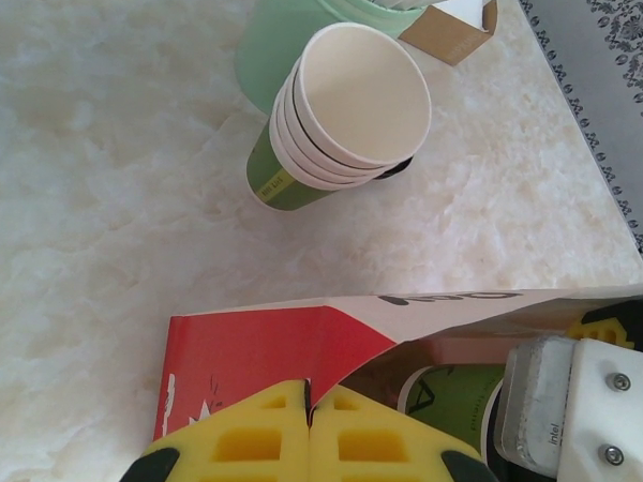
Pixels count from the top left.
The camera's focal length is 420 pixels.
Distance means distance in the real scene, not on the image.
the spot at x=338, y=287 to the spot at x=214, y=40 dist: 9.9 inches.
the spot at x=532, y=358 to the spot at x=62, y=475 dist: 11.7 inches.
the spot at x=192, y=151 to the spot at x=290, y=58 dist: 4.4 inches.
camera-to-spot at x=23, y=33 distance: 12.3 inches.
closest between the spot at x=214, y=40 and the spot at x=290, y=58: The spot at x=290, y=58.
the spot at x=62, y=475 depth: 10.5 inches.
